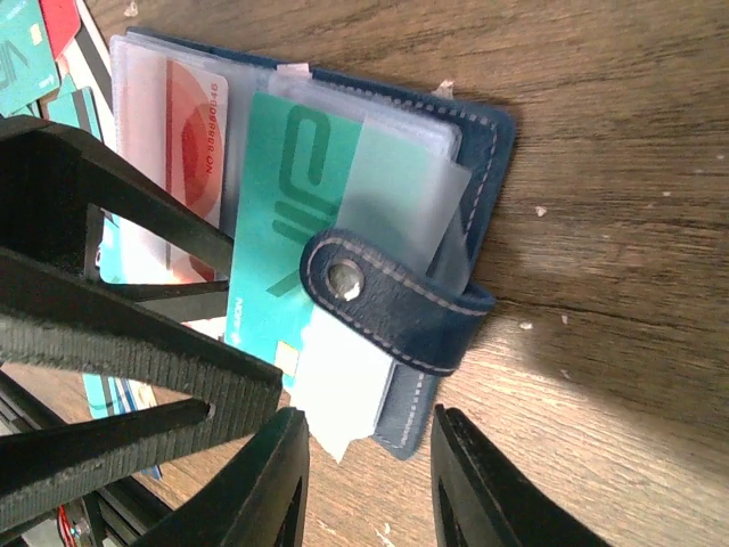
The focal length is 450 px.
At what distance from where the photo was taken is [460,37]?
0.10 metres

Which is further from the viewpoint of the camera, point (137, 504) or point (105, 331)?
point (137, 504)

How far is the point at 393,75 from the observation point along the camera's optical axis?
11.0 cm

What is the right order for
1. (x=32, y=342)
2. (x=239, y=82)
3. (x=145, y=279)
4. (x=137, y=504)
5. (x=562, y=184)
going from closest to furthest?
(x=32, y=342), (x=562, y=184), (x=239, y=82), (x=145, y=279), (x=137, y=504)

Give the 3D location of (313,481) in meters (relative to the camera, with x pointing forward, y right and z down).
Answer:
(0.176, -0.019, 0.083)

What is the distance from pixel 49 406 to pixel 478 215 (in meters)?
0.46

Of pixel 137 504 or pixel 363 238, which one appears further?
pixel 137 504

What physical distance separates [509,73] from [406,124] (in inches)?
0.94

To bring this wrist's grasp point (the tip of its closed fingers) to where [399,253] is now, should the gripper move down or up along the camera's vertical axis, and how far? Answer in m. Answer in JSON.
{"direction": "up", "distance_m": 0.039}

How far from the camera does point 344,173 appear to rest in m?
0.11

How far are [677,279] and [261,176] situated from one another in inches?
3.99

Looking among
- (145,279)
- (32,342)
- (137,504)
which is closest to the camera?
(32,342)

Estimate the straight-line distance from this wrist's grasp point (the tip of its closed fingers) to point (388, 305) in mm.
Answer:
28

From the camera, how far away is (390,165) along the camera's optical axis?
10.1cm

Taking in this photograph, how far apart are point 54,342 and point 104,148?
8.4 centimetres

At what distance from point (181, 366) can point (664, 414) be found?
0.10m

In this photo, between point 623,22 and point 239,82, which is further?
point 239,82

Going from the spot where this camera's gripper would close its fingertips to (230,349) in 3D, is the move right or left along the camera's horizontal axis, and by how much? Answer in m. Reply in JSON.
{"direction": "left", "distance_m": 0.030}

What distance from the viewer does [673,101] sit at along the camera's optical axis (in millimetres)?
78

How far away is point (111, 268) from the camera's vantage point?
0.24m

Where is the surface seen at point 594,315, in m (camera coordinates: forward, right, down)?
(0.095, 0.050, 0.009)

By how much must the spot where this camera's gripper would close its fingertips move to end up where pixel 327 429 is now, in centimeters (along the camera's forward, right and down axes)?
(4.6, -1.3, 1.5)

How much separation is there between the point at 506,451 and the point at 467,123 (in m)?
0.08

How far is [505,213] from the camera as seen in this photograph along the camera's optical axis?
10.2 centimetres

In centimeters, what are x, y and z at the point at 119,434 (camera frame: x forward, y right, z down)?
(9.3, -5.1, 3.4)

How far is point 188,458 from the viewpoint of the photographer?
24.5 centimetres

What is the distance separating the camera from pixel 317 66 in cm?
12.3
